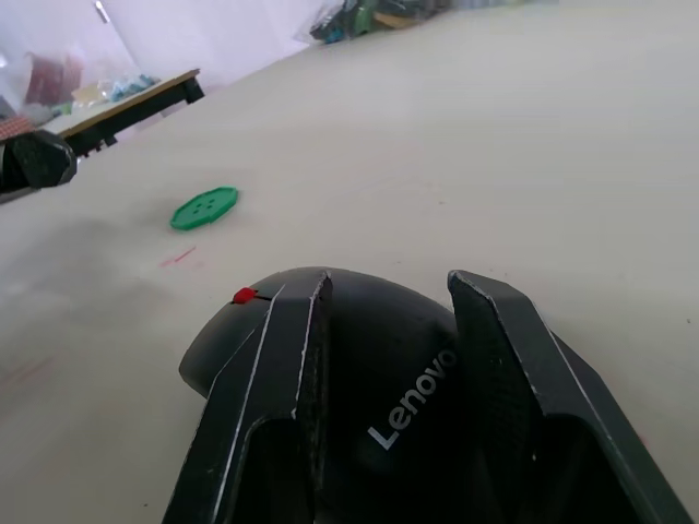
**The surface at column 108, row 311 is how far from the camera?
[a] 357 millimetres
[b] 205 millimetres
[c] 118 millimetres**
b

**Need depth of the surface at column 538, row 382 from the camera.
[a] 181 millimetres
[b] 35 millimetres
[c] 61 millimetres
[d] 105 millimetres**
c

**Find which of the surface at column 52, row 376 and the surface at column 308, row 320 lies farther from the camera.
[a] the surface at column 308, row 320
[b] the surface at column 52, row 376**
b

